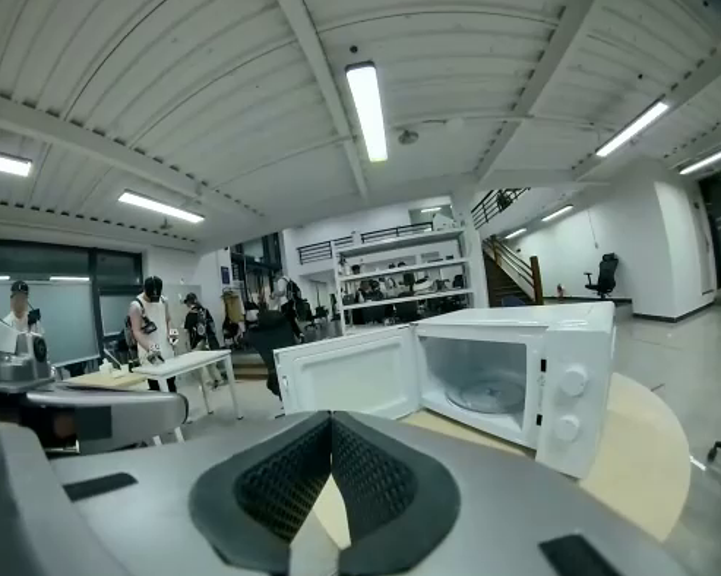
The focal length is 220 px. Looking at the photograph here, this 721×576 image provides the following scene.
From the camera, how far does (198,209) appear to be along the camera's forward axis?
277.0 cm

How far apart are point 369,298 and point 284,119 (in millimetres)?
2709

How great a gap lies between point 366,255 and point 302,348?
323.6cm

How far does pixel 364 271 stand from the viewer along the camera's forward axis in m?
3.543

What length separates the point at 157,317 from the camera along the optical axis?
1.648m

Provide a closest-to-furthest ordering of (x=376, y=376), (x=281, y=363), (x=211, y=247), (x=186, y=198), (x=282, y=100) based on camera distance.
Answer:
(x=281, y=363) < (x=376, y=376) < (x=282, y=100) < (x=186, y=198) < (x=211, y=247)

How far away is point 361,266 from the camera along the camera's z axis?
348.5 cm

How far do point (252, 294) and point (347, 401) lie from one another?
15.804 ft

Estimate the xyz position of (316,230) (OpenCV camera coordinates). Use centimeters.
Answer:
(-97.6, -131.7, 487.0)

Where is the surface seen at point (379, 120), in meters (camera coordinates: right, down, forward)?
(0.195, -1.440, 1.680)

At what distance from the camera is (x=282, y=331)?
2.039 metres

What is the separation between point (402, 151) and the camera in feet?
8.919

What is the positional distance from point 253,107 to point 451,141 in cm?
237.7

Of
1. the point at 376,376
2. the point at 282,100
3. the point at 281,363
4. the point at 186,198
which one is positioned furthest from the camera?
the point at 186,198

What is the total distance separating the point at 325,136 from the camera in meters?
2.183

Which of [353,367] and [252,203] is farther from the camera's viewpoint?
[252,203]

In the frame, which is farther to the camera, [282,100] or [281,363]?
[282,100]

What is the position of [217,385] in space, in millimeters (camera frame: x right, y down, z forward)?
(-2334, 1598, 2987)

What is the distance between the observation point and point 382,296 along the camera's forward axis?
12.371 feet

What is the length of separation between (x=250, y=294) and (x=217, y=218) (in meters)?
1.965

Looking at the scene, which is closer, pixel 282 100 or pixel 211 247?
pixel 282 100

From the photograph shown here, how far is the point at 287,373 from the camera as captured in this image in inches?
17.49

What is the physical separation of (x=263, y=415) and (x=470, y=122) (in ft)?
13.479
